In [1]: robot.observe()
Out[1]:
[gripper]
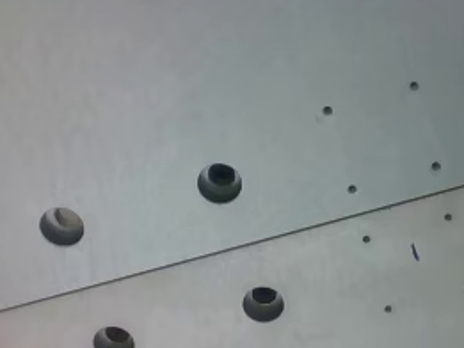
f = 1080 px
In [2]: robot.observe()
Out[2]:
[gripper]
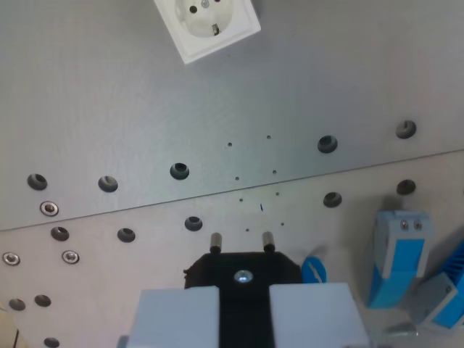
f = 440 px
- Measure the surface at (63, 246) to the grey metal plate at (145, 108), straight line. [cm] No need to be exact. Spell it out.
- Eighteen centimetres
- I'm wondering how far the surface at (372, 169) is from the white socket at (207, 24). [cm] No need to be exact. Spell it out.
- Twenty-one centimetres
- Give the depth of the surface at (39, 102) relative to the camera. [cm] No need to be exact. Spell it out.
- Thirty-eight centimetres
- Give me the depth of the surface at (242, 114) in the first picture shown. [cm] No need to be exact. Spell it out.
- Forty-four centimetres
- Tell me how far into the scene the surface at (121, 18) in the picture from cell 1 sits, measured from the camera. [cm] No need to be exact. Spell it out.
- Forty-three centimetres
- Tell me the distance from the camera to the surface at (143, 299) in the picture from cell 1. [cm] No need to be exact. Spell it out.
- Forty-eight centimetres
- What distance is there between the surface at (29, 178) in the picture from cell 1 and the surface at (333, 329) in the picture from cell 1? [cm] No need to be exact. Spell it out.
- Fifteen centimetres
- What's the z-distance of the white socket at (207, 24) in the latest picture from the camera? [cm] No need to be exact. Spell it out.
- Thirty-two centimetres
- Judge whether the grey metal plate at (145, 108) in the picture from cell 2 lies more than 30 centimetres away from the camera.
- Yes
